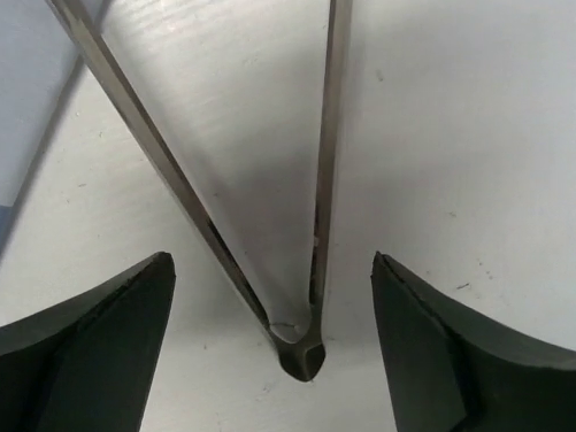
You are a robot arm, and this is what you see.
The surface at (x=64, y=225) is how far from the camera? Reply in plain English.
Looking through the camera, the surface at (x=64, y=225) is about 17.4 cm away.
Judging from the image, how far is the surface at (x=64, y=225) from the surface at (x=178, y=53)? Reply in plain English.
The surface at (x=64, y=225) and the surface at (x=178, y=53) are 8.0 cm apart.
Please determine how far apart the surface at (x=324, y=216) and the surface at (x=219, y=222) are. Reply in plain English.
The surface at (x=324, y=216) and the surface at (x=219, y=222) are 4.2 cm apart.
